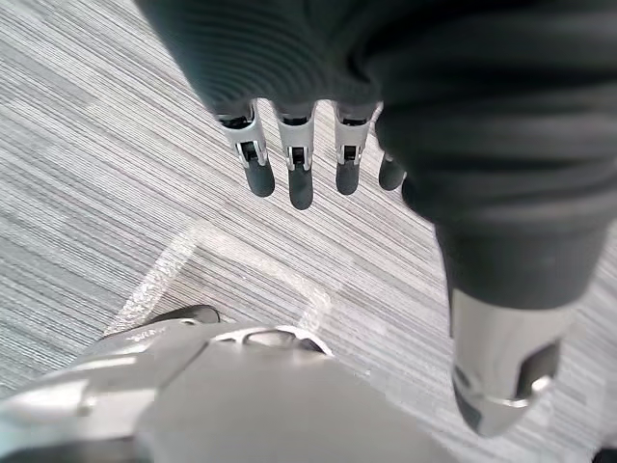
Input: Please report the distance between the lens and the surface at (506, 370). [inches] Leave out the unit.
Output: 2.7
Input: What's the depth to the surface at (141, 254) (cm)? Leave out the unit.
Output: 46.3
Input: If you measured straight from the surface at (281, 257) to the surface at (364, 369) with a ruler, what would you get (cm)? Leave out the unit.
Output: 26.6
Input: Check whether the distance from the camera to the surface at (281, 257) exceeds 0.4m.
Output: Yes
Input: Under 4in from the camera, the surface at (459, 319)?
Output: Yes
